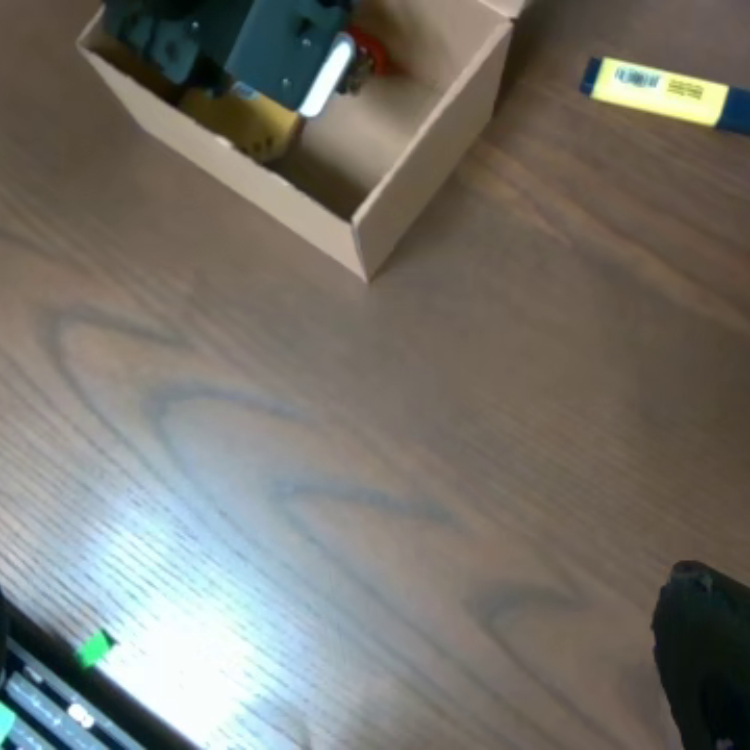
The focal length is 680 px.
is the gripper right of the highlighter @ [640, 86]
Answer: No
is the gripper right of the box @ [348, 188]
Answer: No
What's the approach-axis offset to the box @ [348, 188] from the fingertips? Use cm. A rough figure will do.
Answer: 37 cm
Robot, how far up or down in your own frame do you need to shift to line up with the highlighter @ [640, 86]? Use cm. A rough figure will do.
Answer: Up by 6 cm
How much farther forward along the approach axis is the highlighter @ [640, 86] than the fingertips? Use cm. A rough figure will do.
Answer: 37 cm
